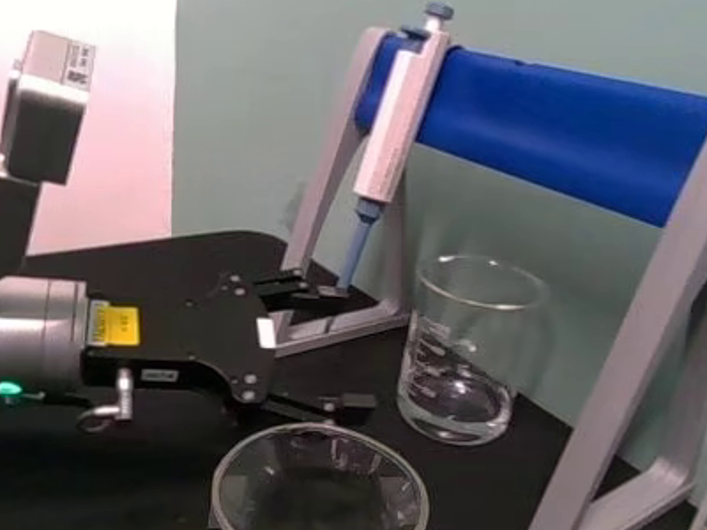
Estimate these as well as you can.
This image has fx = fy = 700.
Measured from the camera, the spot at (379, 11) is 26.1in away.
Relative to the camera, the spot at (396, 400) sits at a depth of 21.9in.
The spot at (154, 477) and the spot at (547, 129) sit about 12.7in from each other.
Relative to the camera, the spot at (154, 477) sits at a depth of 16.8in.
